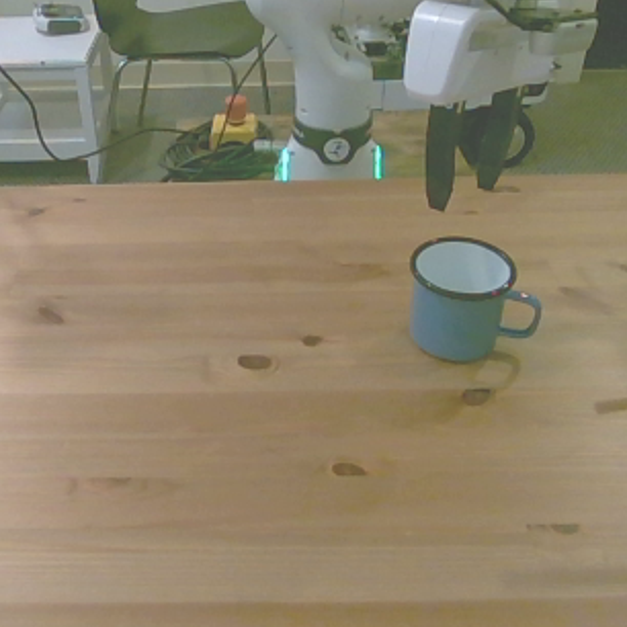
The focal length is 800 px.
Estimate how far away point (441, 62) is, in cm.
59.6
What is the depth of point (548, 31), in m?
0.703
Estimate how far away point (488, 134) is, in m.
0.731
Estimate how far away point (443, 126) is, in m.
0.651
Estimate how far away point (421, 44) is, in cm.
60.5
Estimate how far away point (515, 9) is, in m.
0.632
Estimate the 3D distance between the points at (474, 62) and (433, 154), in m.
0.083
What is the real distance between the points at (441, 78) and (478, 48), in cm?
5.1
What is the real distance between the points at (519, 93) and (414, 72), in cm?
15.6
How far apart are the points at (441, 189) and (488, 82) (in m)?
0.094
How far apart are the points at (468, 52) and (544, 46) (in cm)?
13.5
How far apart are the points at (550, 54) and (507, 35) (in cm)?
8.8
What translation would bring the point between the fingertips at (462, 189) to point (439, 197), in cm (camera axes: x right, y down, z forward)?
-3.0, 0.9, -3.6
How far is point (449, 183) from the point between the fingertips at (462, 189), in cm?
5.1
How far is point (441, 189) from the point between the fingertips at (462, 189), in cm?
5.1
